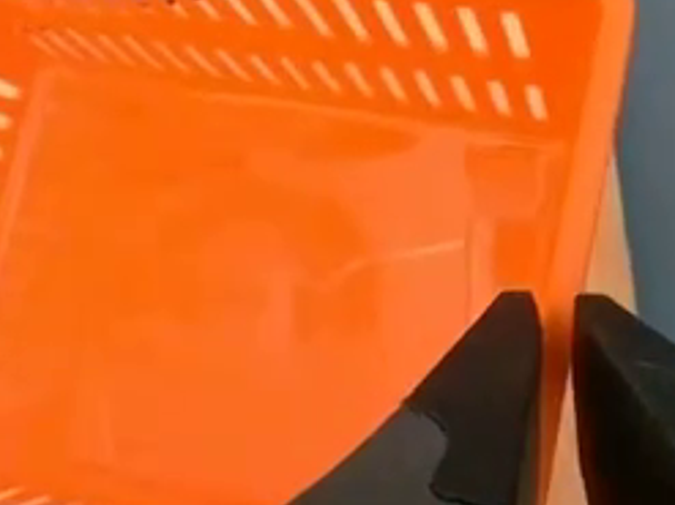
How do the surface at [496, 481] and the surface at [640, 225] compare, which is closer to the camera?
surface at [496, 481]
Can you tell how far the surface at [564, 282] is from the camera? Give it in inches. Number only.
4.1
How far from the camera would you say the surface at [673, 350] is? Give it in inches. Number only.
3.3
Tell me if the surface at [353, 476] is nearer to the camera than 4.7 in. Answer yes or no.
yes
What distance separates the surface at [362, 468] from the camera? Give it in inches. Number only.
2.6
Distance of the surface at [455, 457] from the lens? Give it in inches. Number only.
2.6
